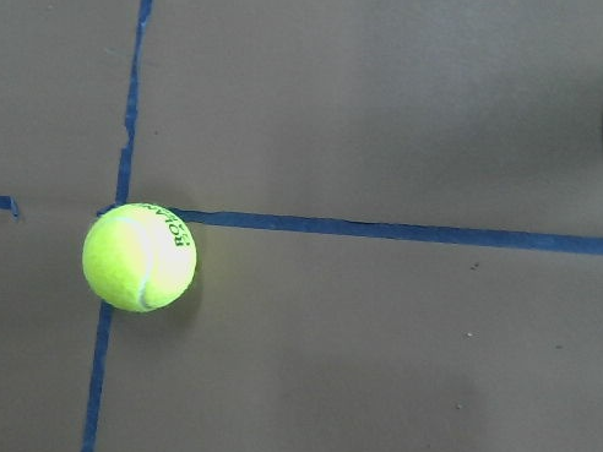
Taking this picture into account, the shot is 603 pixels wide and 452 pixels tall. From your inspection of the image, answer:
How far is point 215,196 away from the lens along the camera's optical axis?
1.281ft

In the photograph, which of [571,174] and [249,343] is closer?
[571,174]

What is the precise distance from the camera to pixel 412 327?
35.0 cm

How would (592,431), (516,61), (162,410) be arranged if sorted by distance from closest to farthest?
1. (592,431)
2. (516,61)
3. (162,410)

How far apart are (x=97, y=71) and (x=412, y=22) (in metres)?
0.230

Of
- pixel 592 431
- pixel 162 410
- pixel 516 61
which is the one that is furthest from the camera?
pixel 162 410

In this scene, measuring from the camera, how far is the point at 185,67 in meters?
0.407

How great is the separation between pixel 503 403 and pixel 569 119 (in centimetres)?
17.5

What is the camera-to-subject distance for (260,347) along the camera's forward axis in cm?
37.1

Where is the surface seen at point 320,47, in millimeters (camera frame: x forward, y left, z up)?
(385, -13, 121)

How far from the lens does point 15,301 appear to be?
0.418 m

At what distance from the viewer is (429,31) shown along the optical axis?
369 mm

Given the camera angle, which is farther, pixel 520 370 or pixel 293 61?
pixel 293 61

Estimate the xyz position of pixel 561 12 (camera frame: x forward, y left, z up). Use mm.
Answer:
(351, -160, 131)

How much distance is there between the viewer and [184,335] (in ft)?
1.259

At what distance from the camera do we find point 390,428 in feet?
1.134

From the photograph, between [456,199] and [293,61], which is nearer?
[456,199]

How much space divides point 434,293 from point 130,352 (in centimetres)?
21.0

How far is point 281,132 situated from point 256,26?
79mm

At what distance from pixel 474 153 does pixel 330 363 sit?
160 millimetres

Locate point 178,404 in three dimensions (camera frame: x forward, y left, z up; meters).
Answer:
(0.379, 0.083, -0.121)

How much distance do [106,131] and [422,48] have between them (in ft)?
0.756

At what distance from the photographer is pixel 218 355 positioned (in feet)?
1.235
